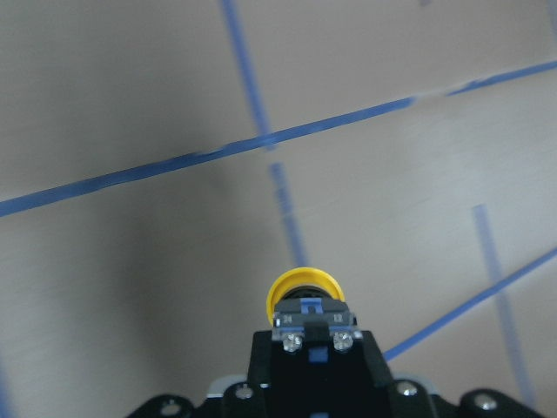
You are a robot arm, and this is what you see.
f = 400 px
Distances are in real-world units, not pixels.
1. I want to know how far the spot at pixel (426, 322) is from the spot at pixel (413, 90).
~28.9 centimeters
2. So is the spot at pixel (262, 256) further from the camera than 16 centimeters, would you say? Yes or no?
yes
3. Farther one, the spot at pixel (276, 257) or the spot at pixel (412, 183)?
the spot at pixel (412, 183)
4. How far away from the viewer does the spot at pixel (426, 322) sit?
~49.1 centimeters
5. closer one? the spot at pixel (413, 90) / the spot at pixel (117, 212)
the spot at pixel (117, 212)
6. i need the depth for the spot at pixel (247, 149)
~39.4 centimeters
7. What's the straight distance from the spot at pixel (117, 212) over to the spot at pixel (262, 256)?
~13.8 centimeters
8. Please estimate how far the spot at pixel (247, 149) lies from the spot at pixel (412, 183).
~22.0 centimeters
